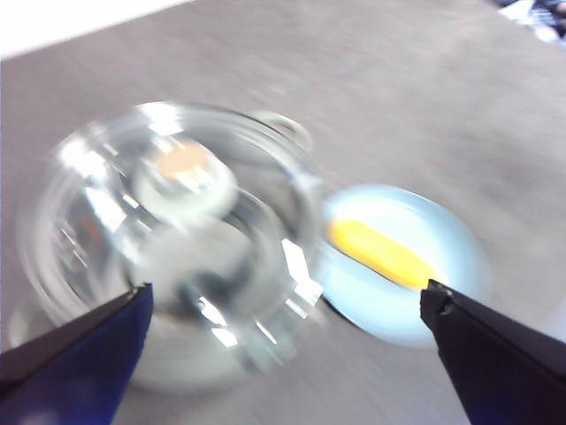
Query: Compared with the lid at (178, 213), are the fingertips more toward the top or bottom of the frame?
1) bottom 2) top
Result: 1) bottom
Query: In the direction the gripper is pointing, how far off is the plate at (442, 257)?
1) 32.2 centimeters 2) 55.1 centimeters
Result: 1) 32.2 centimeters
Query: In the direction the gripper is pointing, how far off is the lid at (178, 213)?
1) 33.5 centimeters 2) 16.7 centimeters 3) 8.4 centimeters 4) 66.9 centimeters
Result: 2) 16.7 centimeters
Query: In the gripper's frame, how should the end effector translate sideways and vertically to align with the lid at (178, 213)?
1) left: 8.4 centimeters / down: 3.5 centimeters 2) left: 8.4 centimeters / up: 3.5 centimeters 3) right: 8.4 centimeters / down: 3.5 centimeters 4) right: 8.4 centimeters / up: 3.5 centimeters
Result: 1) left: 8.4 centimeters / down: 3.5 centimeters
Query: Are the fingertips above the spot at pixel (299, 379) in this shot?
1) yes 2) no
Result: 1) yes
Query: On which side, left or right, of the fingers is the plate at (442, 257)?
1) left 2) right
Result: 2) right
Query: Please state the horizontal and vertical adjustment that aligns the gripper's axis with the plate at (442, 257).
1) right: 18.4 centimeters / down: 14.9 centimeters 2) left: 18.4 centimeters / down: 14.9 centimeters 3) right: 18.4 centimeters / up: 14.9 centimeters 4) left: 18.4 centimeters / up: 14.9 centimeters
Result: 1) right: 18.4 centimeters / down: 14.9 centimeters
